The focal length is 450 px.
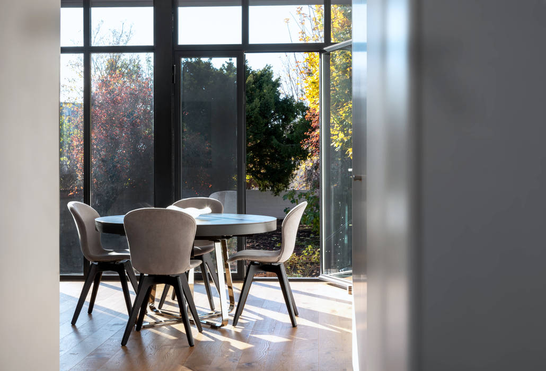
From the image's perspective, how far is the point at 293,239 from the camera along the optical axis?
11.7 ft

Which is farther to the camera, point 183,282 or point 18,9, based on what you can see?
point 183,282

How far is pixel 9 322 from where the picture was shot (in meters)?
1.13

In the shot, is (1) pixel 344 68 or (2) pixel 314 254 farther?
(2) pixel 314 254

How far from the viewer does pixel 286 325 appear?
345 cm

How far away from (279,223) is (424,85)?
629cm

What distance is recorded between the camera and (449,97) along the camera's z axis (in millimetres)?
489

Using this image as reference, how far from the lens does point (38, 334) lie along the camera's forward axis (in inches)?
49.0

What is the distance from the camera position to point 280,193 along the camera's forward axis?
628cm

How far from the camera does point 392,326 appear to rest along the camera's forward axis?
0.67m

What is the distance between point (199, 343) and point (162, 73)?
326 cm

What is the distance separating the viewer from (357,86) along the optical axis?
2.08 m

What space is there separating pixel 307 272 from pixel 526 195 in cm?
546

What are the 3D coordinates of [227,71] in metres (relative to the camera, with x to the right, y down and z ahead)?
(-0.52, -1.30, 5.16)

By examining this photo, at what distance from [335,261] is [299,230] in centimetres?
150

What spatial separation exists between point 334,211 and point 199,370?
2.72 meters

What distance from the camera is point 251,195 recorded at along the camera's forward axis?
20.7ft

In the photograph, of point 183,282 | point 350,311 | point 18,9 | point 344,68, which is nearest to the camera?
point 18,9

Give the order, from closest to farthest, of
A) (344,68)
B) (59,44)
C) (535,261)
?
1. (535,261)
2. (59,44)
3. (344,68)

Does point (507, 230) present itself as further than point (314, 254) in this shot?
No

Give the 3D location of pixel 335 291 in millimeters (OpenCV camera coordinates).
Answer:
(631, 1076, 4598)

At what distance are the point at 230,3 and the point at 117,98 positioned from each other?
5.55ft

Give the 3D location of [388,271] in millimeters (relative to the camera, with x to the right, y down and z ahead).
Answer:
(185, 137, 727)
